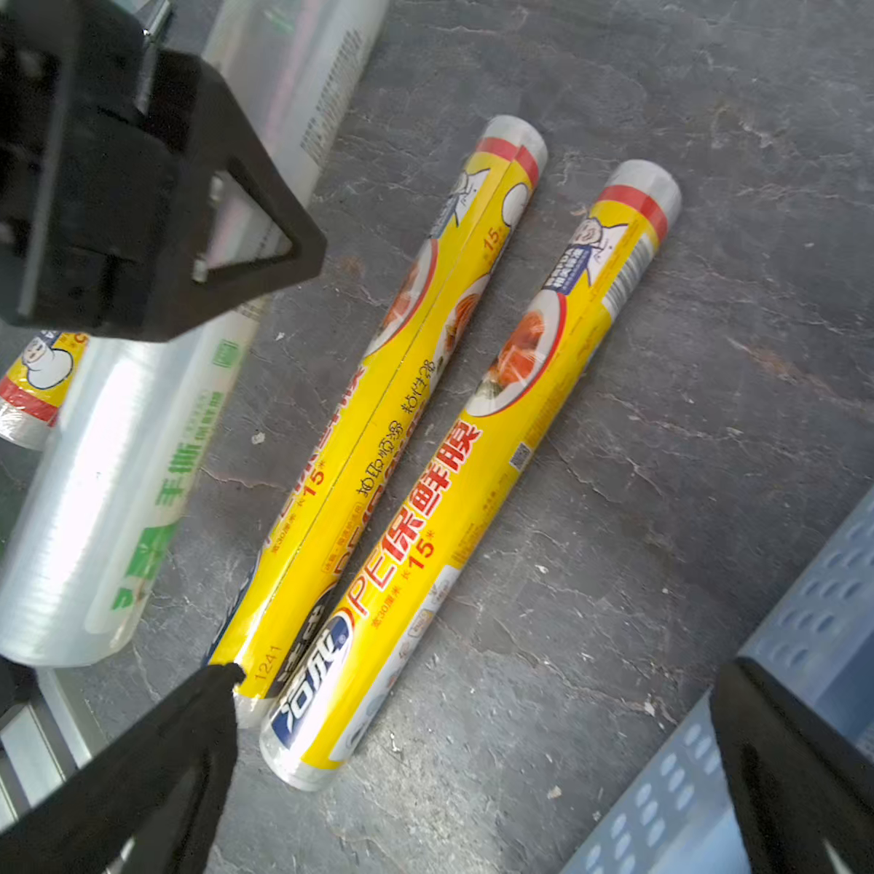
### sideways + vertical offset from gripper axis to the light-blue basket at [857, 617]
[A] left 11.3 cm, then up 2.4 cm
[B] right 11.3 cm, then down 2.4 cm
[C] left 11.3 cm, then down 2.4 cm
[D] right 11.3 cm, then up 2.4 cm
[B]

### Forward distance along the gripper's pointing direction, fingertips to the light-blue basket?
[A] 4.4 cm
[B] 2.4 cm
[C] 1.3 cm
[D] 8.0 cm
[A]

